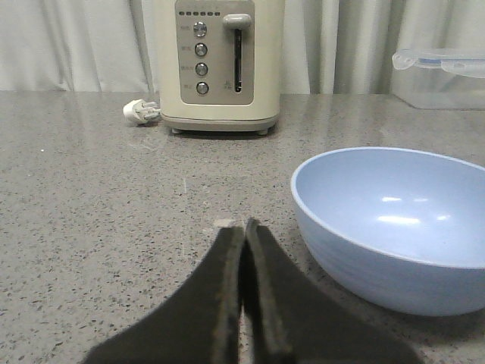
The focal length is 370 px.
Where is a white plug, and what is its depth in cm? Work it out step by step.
Position in the image: (140, 111)
Endpoints: (141, 99), (141, 124)
Apparent span = 124 - 99 = 25 px
Actual span ~ 3.4 cm
Distance = focal length * actual span / apparent span = 370 * 3.4 / 25 = 50.3 cm
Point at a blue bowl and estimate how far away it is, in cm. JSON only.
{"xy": [394, 223], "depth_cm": 27.2}
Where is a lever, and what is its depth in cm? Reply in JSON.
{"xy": [238, 21], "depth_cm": 37.2}
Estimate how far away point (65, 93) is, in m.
0.679
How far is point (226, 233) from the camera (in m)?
0.113
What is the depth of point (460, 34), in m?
0.659
